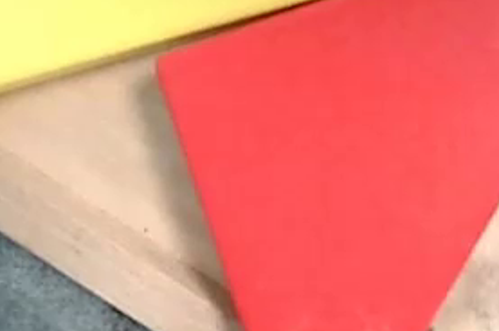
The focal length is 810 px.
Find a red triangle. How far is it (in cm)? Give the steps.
Location: (361, 126)
Opposite edges: (218, 35), (498, 198)
Span in the image = sqrt((498 - 218)**2 + (198 - 35)**2) = 324 px
True span ~ 4.6 cm
Depth = focal length * true span / span in the image = 810 * 4.6 / 324 = 11.5 cm
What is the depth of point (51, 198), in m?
0.13
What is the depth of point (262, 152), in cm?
11.8
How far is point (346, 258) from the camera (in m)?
0.12
